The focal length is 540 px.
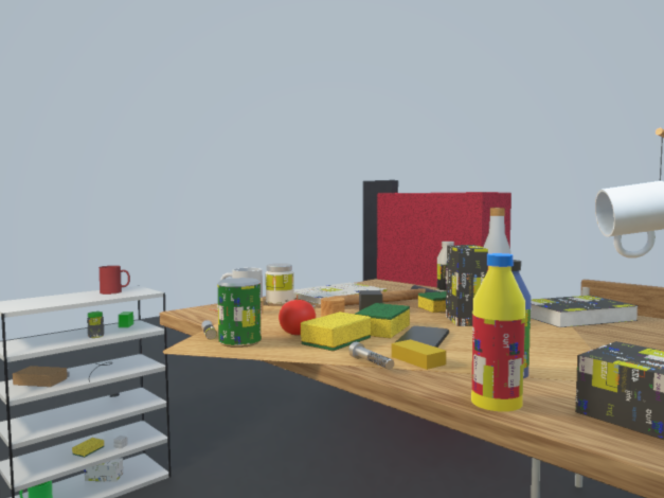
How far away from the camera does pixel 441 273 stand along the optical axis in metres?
1.408

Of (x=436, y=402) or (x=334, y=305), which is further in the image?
(x=334, y=305)

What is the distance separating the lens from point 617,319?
43.30 inches

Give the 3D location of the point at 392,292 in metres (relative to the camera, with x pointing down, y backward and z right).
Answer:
(0.108, -1.327, 0.148)

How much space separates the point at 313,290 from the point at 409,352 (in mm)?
611

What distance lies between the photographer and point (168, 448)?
90.24 inches

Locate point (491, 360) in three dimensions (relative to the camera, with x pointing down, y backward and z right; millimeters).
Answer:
(132, -639, 188)

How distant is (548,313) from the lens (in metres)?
1.090

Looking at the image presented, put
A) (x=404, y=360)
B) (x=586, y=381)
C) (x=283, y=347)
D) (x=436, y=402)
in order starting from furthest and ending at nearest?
(x=283, y=347) → (x=404, y=360) → (x=436, y=402) → (x=586, y=381)

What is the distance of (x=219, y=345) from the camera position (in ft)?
3.068

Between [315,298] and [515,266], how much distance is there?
2.135ft

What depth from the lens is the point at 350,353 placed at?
855 millimetres

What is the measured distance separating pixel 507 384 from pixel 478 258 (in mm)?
450

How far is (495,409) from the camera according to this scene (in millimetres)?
642

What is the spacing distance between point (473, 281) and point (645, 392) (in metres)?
0.499

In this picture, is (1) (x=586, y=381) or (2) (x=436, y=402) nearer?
(1) (x=586, y=381)

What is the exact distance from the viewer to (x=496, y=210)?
3.820ft
